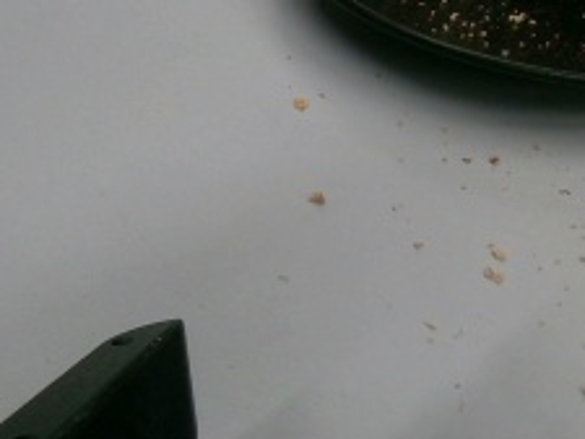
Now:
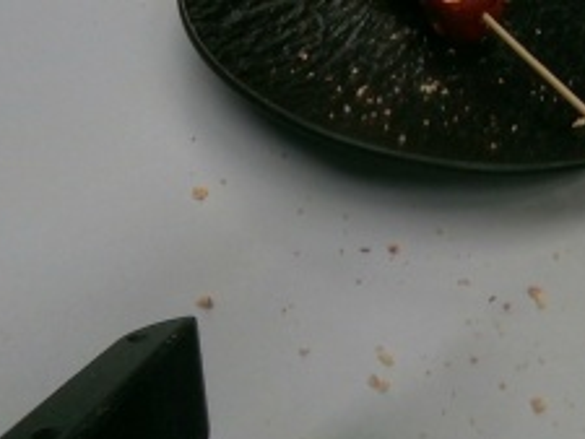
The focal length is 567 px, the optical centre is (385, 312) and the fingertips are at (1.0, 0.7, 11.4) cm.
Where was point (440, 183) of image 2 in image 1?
[532, 106]
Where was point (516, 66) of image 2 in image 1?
out of view
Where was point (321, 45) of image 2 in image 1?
out of view
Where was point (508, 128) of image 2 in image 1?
out of view
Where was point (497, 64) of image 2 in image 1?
[581, 3]
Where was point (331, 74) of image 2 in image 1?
[423, 1]
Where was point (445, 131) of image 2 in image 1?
[541, 51]
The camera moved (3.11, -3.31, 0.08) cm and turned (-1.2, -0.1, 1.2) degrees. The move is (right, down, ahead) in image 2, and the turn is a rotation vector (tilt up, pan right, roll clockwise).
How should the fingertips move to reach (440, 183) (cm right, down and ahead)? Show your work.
In image 1: (532, 106)
Lens distortion: small
With the camera's turn undone = (532, 106) rotated by (1.2, 0.1, -1.2) degrees = (530, 89)
Parallax in y = 89 − 183 = -94 px
Pixels from centre = 89 − 312 = -223 px
Depth = (focal length × move down − pixels from centre × move ahead) / parallax = (567 × (-3.31) − (-223) × 0.08) / (-94) = (-1876.77 − (-17.84)) / (-94) = -1858.93 / (-94) = 19.8 cm
Right of the camera = (x − centre x) × depth / focal length = (440 − 385) × 19.8 / 567 = 1.9 cm
Down from the camera = (y − centre y) × depth / focal length = (183 − 312) × 19.8 / 567 = -4.5 cm
From the fingertips = (right, down, depth) − fingertips = (1.9, -4.5, 19.8) − (1.0, 0.7, 11.4) = (0.9, -5.2, 8.4) cm
Would the fingertips close on that exact spot? no
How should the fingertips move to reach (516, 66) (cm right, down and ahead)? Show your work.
In image 1: out of view, so can't triangulate
Depth by eye ≈ 22.0 cm
Right of the camera = (x − centre x) × depth / focal length = (516 − 385) × 22.0 / 567 = 5.1 cm
Down from the camera = (y − centre y) × depth / focal length = (66 − 312) × 22.0 / 567 = -9.5 cm
From the fingertips = (right, down, depth) − fingertips = (5.1, -9.5, 22.0) − (1.0, 0.7, 11.4) = (4.1, -10.2, 10.6) cm
Would the fingertips close on that exact spot? no
